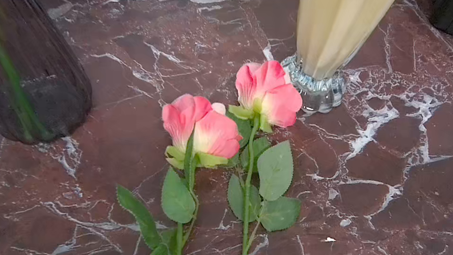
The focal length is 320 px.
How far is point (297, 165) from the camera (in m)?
0.359
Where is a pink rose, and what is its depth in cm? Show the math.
Location: (268, 93)
Edge pixels: (236, 77), (298, 111)
Span in the image = sqrt((298 - 236)**2 + (111 - 77)**2) = 71 px
Actual span ~ 7.7 cm
Depth = focal length * actual span / span in the image = 320 * 7.7 / 71 = 34.7 cm
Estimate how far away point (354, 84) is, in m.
0.433
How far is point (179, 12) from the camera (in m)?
0.452
